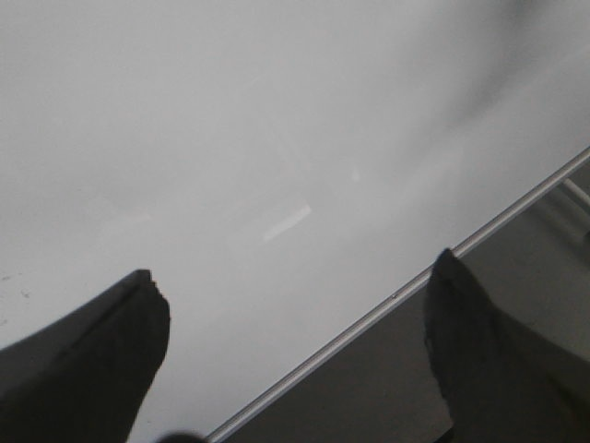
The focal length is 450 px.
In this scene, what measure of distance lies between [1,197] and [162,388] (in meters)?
0.201

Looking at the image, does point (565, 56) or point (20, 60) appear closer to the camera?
point (20, 60)

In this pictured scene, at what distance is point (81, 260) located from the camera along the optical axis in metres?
0.308

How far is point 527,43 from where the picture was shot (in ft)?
1.325

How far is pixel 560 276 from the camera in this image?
1.154m

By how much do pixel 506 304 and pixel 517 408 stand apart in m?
1.191

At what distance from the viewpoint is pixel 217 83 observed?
302 millimetres

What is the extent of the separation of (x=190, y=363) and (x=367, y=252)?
0.183 metres

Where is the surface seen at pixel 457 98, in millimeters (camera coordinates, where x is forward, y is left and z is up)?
(395, -141, 89)

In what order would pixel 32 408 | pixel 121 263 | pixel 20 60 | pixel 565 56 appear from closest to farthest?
pixel 32 408, pixel 20 60, pixel 121 263, pixel 565 56

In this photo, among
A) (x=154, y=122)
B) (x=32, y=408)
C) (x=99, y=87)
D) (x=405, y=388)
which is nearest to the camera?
(x=32, y=408)

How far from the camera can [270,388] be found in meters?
0.442

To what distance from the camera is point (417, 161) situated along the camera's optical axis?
0.403 metres

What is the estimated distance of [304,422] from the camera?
1073mm

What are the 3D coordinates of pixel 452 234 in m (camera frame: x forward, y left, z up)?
(0.464, -0.160, -0.035)

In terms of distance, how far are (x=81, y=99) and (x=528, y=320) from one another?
3.776 ft

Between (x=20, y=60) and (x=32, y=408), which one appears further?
(x=20, y=60)

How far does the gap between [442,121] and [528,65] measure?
0.100 m

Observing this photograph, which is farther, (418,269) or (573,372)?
(418,269)

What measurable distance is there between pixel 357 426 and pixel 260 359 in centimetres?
76.3

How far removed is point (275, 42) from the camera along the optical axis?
0.308 meters

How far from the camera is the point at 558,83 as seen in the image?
44.0cm

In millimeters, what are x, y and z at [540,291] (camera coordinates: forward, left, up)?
(1143, -614, -226)
